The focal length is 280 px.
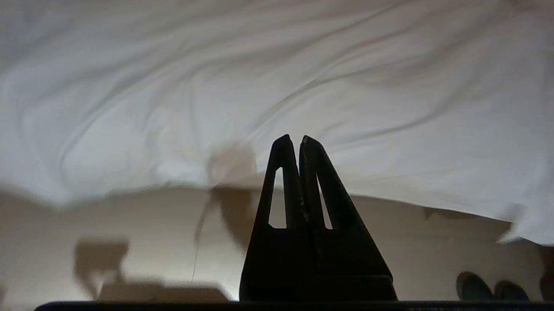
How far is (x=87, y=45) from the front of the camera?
0.527 metres

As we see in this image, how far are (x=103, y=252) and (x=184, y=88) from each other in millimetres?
794

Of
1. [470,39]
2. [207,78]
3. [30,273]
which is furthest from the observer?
[30,273]

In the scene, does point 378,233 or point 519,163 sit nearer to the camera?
point 519,163

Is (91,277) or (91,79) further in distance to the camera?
(91,277)

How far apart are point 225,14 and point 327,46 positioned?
0.718ft

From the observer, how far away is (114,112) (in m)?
0.501

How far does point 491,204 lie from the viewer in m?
0.613

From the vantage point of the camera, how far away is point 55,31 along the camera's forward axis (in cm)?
53.7

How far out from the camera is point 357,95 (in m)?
0.504

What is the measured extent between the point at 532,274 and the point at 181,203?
1301mm

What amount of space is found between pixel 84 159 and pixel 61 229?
642 millimetres

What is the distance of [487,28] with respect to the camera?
59.0 cm

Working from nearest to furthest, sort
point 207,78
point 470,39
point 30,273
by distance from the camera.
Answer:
point 207,78, point 470,39, point 30,273

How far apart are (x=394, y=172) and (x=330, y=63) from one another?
9.48 inches

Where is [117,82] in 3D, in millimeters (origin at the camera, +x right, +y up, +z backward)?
(-294, 137, -508)

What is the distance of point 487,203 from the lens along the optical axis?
24.05 inches

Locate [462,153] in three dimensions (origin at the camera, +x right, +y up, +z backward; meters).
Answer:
(0.347, 0.007, -0.523)

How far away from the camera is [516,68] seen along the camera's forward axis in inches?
21.16

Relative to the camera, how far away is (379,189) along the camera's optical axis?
599mm

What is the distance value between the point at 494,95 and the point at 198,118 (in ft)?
1.812

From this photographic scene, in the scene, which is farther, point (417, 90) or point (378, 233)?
point (378, 233)

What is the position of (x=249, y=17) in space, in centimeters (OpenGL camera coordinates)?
(-5.9, 28.4, -56.5)
